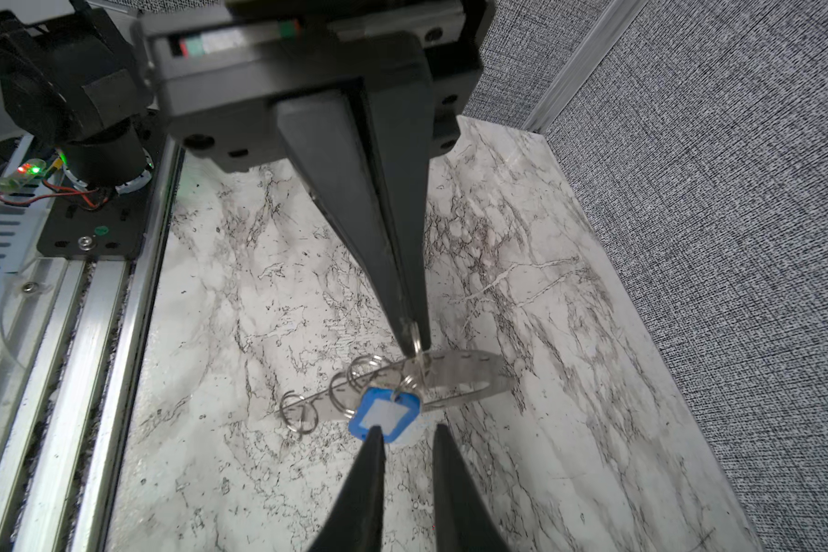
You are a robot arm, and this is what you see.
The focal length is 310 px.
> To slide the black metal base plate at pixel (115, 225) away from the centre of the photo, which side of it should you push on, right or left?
right
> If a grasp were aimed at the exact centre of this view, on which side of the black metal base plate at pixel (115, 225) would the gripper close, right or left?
right
